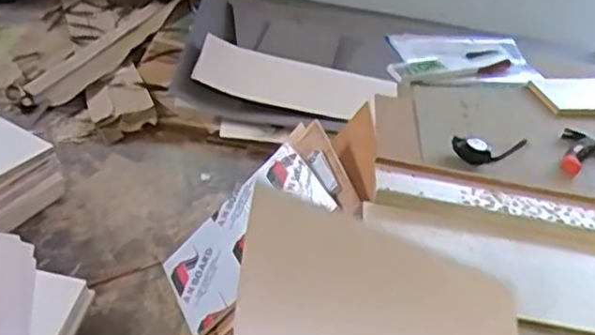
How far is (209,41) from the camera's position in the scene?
244.5 centimetres

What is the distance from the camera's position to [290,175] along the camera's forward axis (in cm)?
179.7

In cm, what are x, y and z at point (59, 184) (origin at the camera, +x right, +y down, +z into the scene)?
(-71.0, 5.0, 195.5)

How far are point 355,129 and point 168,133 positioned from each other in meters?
0.75

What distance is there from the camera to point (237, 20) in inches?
107.25

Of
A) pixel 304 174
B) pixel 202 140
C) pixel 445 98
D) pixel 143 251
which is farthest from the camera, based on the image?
pixel 202 140

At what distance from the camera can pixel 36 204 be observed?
75.97 inches

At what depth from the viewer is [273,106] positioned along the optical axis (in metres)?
2.52

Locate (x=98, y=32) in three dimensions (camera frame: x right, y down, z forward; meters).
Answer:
(-0.810, -0.550, 2.687)

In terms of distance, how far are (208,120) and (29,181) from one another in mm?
717

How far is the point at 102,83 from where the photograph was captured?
246.5 centimetres

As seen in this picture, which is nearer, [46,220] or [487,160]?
[487,160]

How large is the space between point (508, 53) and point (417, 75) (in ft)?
0.99

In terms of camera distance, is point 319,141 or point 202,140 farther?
point 202,140

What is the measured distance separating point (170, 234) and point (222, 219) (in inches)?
9.84

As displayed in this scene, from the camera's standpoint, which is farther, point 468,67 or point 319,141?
point 319,141

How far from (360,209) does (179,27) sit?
73.60 inches

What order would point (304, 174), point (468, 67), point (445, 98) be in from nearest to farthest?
1. point (445, 98)
2. point (468, 67)
3. point (304, 174)

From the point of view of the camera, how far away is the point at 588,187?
1.29m

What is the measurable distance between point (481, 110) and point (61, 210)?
127.4cm

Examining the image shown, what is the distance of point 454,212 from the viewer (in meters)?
1.15

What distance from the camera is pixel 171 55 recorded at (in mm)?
2652

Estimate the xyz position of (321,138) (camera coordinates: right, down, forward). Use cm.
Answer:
(6.9, -8.3, 190.6)
